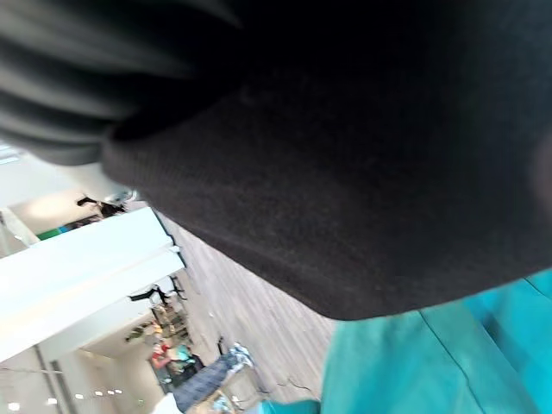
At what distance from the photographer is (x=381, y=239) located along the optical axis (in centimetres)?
6.4

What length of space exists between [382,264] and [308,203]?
0.027 metres

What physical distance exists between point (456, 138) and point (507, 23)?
1.9 cm

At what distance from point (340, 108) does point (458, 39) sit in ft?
0.072

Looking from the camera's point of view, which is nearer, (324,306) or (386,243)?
(386,243)

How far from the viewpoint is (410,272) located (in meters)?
0.068

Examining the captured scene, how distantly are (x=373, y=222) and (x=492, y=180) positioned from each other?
0.97 inches

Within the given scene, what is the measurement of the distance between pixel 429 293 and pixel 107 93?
0.309ft

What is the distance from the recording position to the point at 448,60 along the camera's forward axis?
4.6 cm

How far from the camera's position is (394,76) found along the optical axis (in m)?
0.049

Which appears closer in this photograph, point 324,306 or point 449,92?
point 449,92

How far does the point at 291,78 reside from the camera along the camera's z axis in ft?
0.168

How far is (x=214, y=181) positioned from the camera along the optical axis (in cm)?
6.4

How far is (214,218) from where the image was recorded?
0.246 feet

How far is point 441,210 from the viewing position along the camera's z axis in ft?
0.191

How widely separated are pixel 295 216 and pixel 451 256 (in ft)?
0.129

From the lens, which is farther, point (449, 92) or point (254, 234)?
point (254, 234)

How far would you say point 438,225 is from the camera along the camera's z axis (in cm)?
6.0

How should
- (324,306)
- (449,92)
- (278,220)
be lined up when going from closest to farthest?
1. (449,92)
2. (278,220)
3. (324,306)

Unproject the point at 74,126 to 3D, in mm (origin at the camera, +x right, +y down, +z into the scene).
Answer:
(-46, -22, 62)

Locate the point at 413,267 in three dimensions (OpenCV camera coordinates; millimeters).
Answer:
(37, 13, 67)

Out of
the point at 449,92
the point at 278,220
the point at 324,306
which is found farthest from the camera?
the point at 324,306

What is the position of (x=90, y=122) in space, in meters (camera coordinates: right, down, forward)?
(-0.042, -0.022, 0.061)
